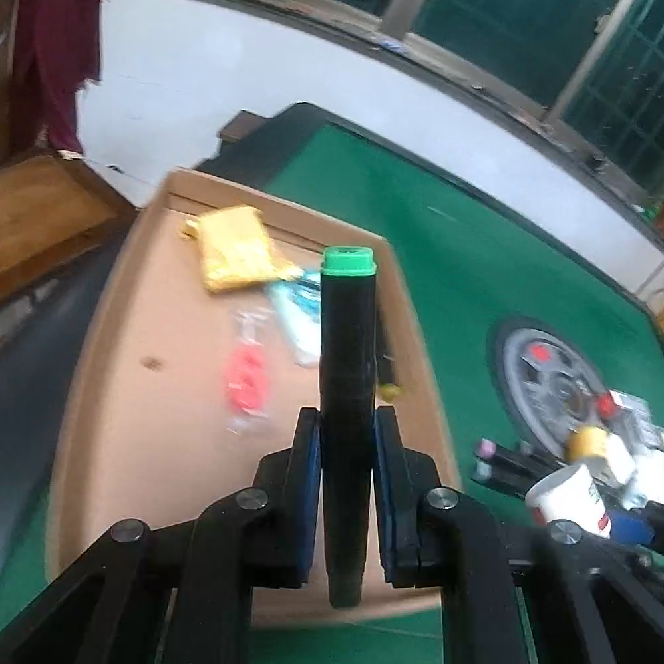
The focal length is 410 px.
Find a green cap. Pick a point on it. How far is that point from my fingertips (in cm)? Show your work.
Where the fingertips would meet: pixel (340, 424), depth ~ 13.1 cm
Green cap: pixel (348, 262), depth ~ 9.1 cm
Ahead = object depth - fingertip depth = 9.1 - 13.1 = -4.0 cm
Right of the fingertips ~ 0.2 cm
Down from the fingertips ~ -4.7 cm
Total distance = sqrt(ahead**2 + right**2 + down**2) = sqrt((-4.0)**2 + 0.2**2 + (-4.7)**2) = 6.2 cm
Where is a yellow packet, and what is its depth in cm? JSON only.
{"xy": [233, 249], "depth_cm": 27.9}
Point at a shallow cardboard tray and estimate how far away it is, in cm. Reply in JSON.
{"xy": [127, 399], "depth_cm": 19.9}
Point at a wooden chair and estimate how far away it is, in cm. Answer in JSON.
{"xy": [7, 199], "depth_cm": 56.5}
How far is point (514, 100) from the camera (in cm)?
117.4
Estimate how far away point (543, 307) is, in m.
0.502
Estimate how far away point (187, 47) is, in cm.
111.5
